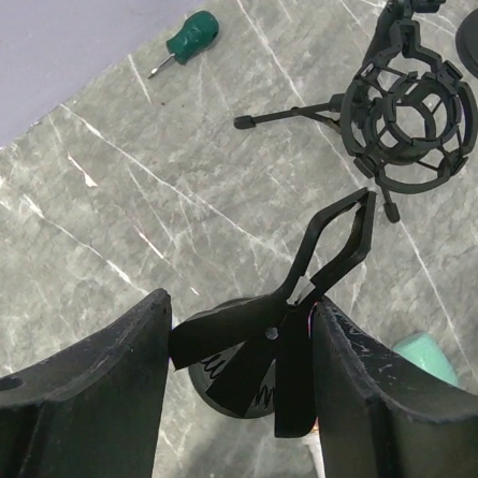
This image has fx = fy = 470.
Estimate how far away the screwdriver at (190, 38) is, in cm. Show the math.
Real span: about 9.3 cm
Edge pixels: (152, 78), (213, 16)
Apparent span = sqrt((213 - 152)^2 + (78 - 16)^2) = 87 px
Distance from the camera = focal length * real span / apparent span = 470 * 9.3 / 87 = 50.2 cm
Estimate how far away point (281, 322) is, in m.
0.15
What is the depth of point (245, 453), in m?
0.42
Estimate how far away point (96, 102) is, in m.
0.49
